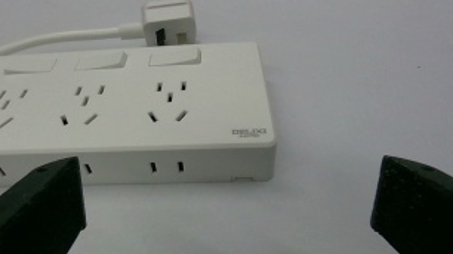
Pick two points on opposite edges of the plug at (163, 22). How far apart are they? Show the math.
Physical size: about 3.4 cm
Edges: (142, 22), (194, 22)
Size in pixels = 194 - 142 = 52 px
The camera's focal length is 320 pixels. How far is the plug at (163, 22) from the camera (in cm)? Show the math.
Depth = focal length * physical size / size in pixels = 320 * 3.4 / 52 = 20.9 cm
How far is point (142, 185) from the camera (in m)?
0.16
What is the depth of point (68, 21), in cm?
28.7
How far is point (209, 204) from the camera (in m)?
0.15
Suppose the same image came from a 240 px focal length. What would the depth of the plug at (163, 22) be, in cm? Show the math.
Depth = focal length * physical size / size in pixels = 240 * 3.4 / 52 = 15.7 cm
